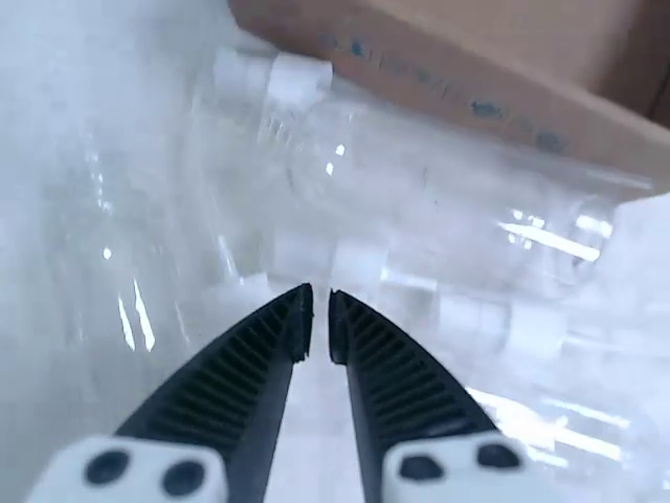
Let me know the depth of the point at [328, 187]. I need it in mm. 186
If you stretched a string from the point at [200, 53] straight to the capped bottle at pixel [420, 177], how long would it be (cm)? 9.8
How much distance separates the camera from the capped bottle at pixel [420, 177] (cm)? 18.8
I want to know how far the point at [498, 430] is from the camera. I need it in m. 0.086
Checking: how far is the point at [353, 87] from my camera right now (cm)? 18.7
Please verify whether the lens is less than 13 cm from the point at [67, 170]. no
